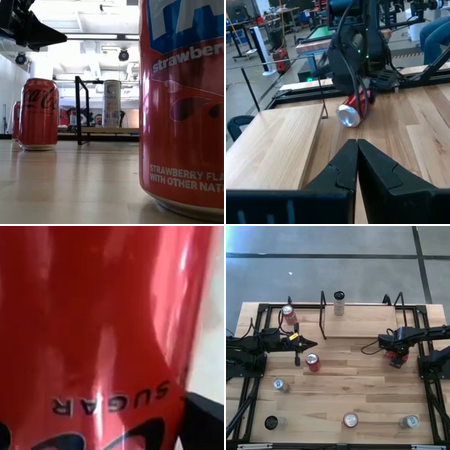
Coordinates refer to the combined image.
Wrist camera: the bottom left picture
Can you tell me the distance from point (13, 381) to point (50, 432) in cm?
1.3

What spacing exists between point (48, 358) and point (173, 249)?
0.096ft

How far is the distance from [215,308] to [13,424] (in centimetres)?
9.9

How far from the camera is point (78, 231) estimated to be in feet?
0.202

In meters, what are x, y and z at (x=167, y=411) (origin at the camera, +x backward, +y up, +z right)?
(-0.089, -0.016, 0.012)

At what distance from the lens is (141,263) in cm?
6.7

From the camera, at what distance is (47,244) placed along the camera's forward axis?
6.2cm

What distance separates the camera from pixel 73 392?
0.074 m

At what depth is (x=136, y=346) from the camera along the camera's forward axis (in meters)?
0.074

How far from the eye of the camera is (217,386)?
0.173m

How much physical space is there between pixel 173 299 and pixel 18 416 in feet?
0.124

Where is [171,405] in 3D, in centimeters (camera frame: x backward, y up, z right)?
(-9.0, -1.5, 1.3)

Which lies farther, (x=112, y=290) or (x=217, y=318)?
(x=217, y=318)

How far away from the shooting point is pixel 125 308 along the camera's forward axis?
0.070 m

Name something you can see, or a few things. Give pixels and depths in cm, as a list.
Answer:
- Coca-Cola Zero Sugar can [65,305]: 6.7 cm

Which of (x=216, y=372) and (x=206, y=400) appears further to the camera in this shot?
(x=216, y=372)

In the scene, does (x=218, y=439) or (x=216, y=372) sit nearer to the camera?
(x=218, y=439)

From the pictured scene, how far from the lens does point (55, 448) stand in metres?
0.078
